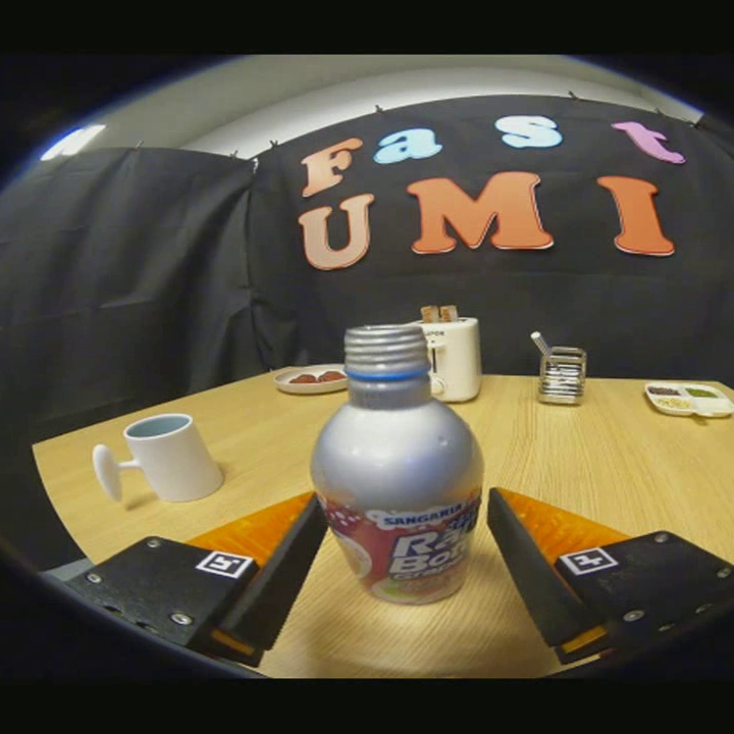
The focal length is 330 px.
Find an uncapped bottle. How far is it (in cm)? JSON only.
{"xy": [397, 479], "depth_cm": 10.2}
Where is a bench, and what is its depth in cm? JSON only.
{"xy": [653, 479], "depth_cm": 22.5}
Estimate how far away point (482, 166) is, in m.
0.667
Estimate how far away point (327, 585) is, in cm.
16.0
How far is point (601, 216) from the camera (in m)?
0.593
